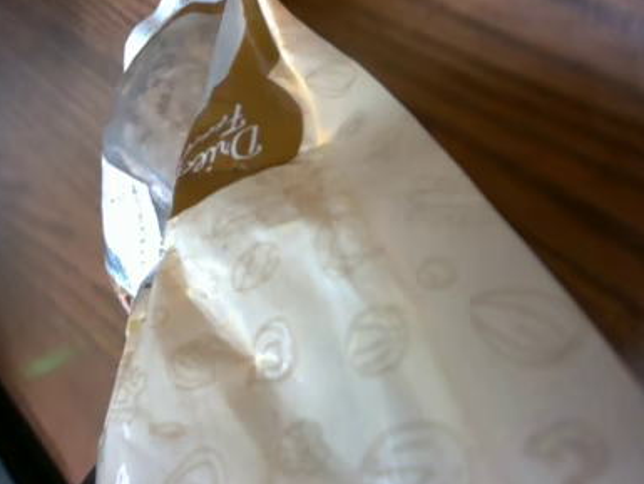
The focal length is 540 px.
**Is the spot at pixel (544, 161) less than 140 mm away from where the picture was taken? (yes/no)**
Yes

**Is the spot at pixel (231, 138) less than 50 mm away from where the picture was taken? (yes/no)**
No

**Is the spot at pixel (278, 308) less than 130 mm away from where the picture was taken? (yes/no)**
Yes

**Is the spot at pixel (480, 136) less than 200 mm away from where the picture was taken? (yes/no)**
Yes

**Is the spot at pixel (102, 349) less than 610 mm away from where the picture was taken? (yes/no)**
Yes

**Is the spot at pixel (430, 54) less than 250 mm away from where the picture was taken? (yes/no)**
Yes

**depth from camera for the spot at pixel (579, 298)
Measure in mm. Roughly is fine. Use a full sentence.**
Along the camera's viewing axis, the spot at pixel (579, 298) is 111 mm out.

